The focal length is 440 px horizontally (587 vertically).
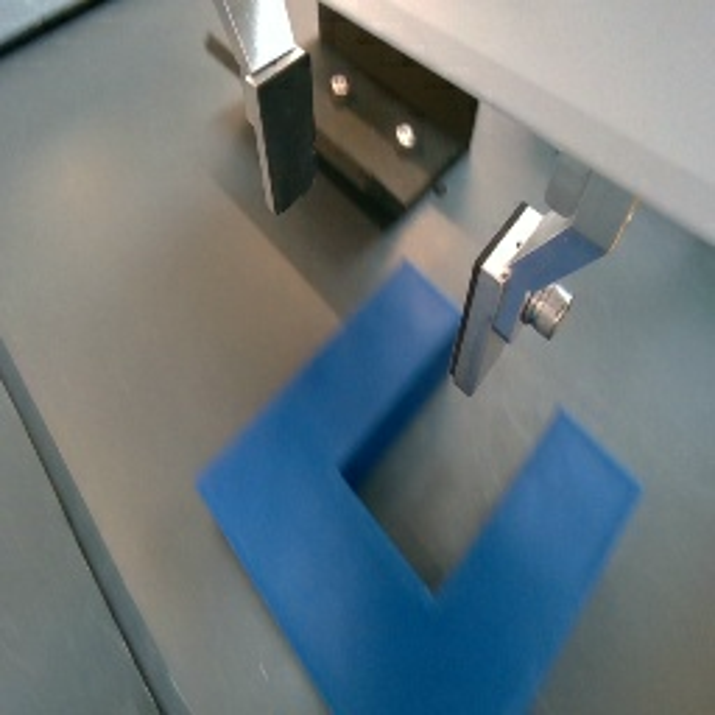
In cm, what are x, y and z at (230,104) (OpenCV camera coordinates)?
(-7.3, -11.6, 26.7)

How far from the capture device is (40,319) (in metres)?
0.203

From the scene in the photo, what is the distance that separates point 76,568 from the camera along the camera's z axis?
0.480 feet

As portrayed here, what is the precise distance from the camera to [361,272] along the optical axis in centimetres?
21.0

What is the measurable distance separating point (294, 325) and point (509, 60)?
0.144 meters

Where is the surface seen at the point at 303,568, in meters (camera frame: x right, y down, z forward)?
(-0.013, 0.046, 0.126)

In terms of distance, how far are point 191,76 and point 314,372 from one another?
0.690 feet

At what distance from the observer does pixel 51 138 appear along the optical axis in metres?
0.258

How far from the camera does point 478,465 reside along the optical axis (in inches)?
6.67

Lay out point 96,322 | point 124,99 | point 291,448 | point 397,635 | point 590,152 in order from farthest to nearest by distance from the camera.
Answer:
point 124,99, point 96,322, point 291,448, point 397,635, point 590,152

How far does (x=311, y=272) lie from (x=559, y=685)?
157 mm

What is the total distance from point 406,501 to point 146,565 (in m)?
0.096

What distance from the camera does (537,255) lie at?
0.100m

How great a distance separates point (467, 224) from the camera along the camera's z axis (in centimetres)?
22.1

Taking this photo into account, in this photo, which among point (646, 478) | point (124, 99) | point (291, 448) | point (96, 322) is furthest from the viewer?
point (124, 99)

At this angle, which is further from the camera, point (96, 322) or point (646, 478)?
point (96, 322)

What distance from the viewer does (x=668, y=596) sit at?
0.148 m

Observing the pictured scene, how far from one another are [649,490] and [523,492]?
0.219ft

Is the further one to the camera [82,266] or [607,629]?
[82,266]

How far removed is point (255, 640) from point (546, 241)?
0.420 ft

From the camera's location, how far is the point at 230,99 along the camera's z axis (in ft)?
0.885

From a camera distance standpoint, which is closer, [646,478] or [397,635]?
[397,635]

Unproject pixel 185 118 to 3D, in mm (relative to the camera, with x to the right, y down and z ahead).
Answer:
(-99, -109, 263)
